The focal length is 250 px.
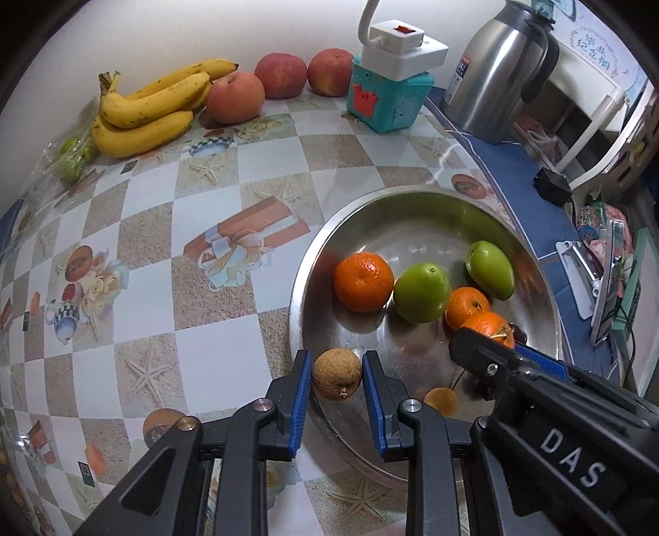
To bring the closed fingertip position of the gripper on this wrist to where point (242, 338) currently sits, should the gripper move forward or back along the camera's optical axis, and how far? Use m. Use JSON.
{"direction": "forward", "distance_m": 0.032}

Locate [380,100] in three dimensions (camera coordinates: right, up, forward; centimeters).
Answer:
(5.0, 20.4, 21.4)

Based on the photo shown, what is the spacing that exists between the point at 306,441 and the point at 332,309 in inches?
3.58

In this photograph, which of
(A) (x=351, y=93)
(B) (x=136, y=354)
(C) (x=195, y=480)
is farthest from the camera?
(A) (x=351, y=93)

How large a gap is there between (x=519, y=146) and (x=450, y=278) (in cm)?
39.1

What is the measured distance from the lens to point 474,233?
203 millimetres

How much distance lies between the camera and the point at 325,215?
0.663 ft

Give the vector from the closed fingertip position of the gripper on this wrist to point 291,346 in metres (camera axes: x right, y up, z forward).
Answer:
(-0.022, 0.004, 0.003)

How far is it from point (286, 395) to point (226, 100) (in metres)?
0.29

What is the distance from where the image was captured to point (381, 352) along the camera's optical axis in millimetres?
169

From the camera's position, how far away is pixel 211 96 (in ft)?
0.64

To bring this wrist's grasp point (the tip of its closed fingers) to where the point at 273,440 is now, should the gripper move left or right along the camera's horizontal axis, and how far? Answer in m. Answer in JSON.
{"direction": "left", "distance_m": 0.018}

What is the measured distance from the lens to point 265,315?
0.556 feet

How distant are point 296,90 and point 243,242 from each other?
243 mm

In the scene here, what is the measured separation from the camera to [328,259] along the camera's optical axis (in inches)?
6.41

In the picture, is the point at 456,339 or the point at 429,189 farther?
the point at 429,189

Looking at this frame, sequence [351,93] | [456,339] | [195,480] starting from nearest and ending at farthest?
[195,480] → [456,339] → [351,93]

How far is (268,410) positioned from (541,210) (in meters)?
0.40

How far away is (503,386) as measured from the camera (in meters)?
0.07

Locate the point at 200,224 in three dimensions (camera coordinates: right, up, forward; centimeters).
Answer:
(-11.1, 5.5, 18.5)

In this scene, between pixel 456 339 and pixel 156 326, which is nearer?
pixel 456 339

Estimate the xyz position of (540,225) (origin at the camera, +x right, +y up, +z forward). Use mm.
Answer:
(279, 88, 247)

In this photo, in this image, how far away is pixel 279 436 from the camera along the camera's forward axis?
0.221ft

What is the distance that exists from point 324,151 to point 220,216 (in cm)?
12.2

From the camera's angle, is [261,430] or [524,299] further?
[524,299]

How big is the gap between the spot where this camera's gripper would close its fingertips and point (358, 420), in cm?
5.2

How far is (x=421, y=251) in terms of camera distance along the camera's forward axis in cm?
20.0
